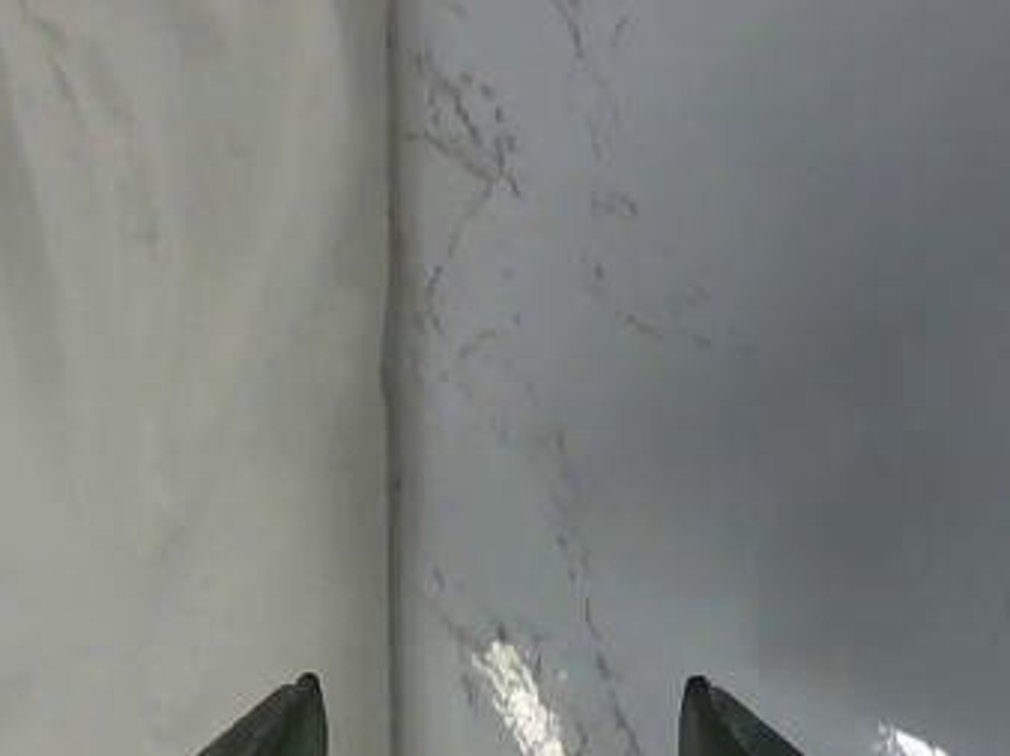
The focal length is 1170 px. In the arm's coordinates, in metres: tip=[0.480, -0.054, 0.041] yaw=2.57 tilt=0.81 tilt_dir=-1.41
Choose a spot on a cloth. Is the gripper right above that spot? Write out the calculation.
Cloth: pixel (13, 183)
Spot straight below the gripper: (616, 644)
Error right in the picture ≈ -0.132 m
Error up in the picture ≈ 0.066 m
Picture right, in the arm's axes = (cos(yaw), sin(yaw)) = (cos(2.57), sin(2.57)) = (-0.841, 0.541)
Picture up, in the arm's axes = (-sin(yaw), cos(yaw)) = (-0.541, -0.841)
Move = error right * picture right + error up * picture up = -0.132 * (-0.841, 0.541) + 0.066 * (-0.541, -0.841) = (0.075, -0.127) m
Goal = tip + move = (0.480, -0.054) + (0.075, -0.127) = (0.555, -0.181) m
Distance to move = sqrt(0.075^2 + (-0.127)^2) = 0.147 m
Lined up (within 0.02 m)? 0.147 >= 0.02, so no
